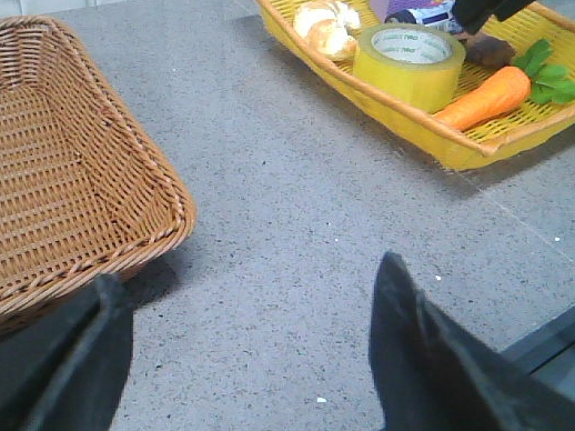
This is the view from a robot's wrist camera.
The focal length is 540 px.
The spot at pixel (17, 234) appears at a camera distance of 389 millimetres.
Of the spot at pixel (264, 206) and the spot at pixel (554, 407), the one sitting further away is the spot at pixel (264, 206).
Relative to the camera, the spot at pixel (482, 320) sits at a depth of 391 millimetres.
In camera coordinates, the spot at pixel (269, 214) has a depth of 448 millimetres.
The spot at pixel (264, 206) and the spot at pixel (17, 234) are 190 millimetres apart.
